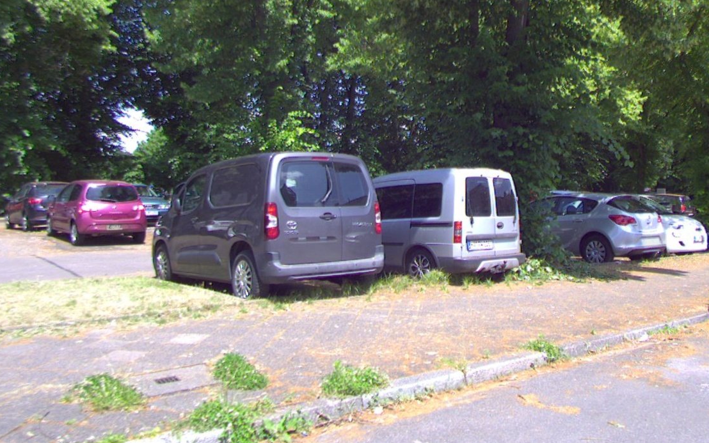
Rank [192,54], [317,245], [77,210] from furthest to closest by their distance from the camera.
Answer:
1. [192,54]
2. [77,210]
3. [317,245]

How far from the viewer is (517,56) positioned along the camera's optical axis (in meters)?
10.8

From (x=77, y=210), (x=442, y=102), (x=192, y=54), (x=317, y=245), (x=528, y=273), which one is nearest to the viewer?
(x=317, y=245)

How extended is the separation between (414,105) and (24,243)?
1001 cm

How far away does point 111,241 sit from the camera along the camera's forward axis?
16004 mm

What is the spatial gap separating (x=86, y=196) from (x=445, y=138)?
336 inches

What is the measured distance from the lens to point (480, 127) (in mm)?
10724

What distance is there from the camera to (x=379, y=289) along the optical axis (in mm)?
8115

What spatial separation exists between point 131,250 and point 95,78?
28.5 meters

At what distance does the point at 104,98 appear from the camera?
124ft

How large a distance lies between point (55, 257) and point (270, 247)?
724cm

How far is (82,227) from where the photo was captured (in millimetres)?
14822

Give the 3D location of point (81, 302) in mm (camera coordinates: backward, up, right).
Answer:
(-7046, -831, -2925)

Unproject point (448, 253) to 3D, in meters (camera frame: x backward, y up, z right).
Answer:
(-8.88, -0.43, 1.34)

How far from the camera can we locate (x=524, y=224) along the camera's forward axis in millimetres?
10771

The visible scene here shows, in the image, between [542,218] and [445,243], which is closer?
[445,243]

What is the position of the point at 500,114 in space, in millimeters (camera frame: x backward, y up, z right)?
(-11231, 1850, 2639)

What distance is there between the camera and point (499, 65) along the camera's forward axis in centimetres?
995

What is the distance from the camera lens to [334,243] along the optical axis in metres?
7.71

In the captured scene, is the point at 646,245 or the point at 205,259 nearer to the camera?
the point at 205,259

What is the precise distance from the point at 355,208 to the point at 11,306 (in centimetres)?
384

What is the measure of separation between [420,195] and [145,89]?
34.2 meters

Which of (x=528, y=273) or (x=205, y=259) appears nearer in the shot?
(x=205, y=259)
